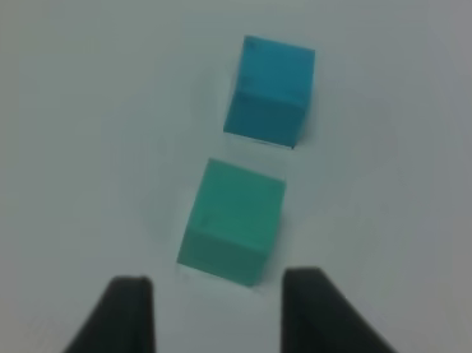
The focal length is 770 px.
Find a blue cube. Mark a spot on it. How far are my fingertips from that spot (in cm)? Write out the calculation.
Where the fingertips would meet: at (209, 316), depth ≈ 12.0 cm
Blue cube: at (273, 86), depth ≈ 40.7 cm
Forward = object depth - fingertip depth = 40.7 - 12.0 = 28.7 cm
Right of the fingertips ≈ 4.5 cm
Down from the fingertips ≈ -4.9 cm
Straight-line distance = sqrt(forward^2 + right^2 + down^2) = sqrt(28.7^2 + 4.5^2 + (-4.9)^2) = 29.5 cm
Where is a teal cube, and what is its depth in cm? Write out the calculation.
Pixel: (232, 219)
Edge pixels: (218, 276), (251, 171)
Span in pixels = sqrt((251 - 218)^2 + (276 - 171)^2) = 110 px
Real span ≈ 5.3 cm
Depth = focal length * real span / span in pixels = 770 * 5.3 / 110 = 37.1 cm
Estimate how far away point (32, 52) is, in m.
0.45
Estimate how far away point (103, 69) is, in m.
0.45
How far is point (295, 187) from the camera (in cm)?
41.7
